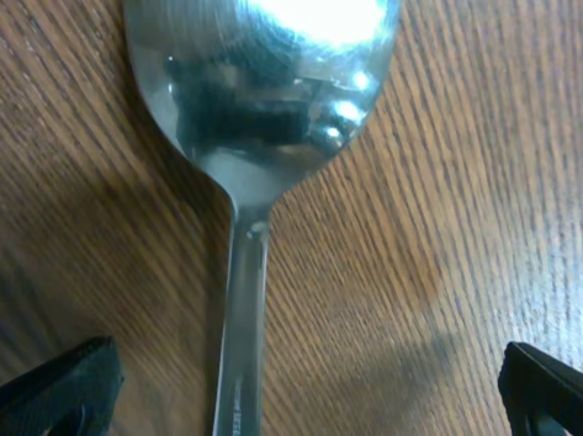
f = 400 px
The spoon at (259,64) is located 6.7 cm from the end effector's fingertips.
